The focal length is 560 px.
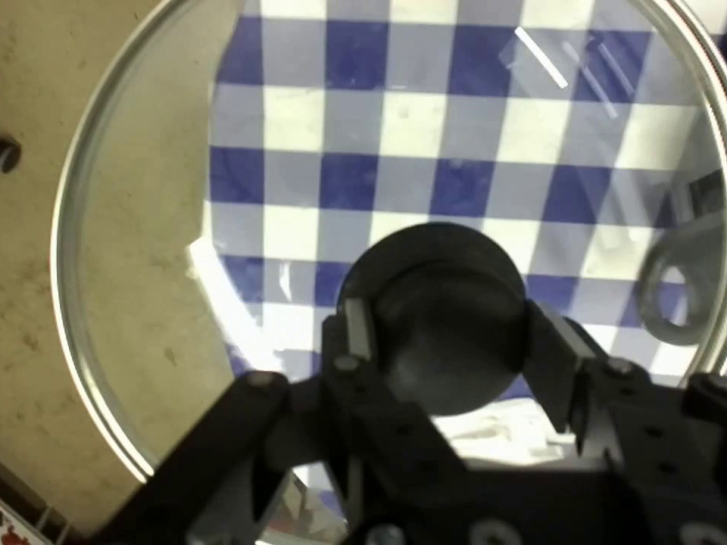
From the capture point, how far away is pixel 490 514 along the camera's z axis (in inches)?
3.04

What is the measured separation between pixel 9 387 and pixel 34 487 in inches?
14.70

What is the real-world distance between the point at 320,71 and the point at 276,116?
0.141 ft

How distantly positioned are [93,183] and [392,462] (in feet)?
0.49

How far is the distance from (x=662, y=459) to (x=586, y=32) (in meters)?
0.32

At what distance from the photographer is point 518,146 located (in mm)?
385

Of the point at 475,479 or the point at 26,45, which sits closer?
the point at 475,479

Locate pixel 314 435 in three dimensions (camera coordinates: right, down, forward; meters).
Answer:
(-0.011, 0.035, 0.119)

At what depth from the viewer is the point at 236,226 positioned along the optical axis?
417mm

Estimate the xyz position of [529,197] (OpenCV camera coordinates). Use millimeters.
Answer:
(119, -54, 404)

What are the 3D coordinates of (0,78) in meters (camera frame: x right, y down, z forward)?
(-0.722, -0.386, 1.080)

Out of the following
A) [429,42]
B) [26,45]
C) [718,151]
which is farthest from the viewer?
[26,45]

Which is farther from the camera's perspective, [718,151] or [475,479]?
[718,151]

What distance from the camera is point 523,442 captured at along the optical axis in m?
0.50

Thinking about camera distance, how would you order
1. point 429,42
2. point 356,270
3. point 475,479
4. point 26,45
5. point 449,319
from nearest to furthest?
point 475,479 < point 449,319 < point 356,270 < point 429,42 < point 26,45

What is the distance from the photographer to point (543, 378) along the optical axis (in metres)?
0.15

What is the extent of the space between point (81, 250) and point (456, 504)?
16.3 cm

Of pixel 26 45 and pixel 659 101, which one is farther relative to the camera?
pixel 26 45

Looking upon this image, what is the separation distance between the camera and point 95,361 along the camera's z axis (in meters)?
0.20

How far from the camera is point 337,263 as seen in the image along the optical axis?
0.43m

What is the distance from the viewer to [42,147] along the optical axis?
1.14 m

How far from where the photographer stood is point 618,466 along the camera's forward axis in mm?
90

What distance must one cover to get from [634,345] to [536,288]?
0.325 ft
